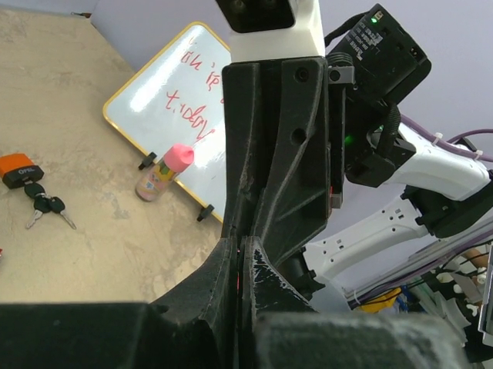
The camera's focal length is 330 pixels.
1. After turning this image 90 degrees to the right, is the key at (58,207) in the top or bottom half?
top
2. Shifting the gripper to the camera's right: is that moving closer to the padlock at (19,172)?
no
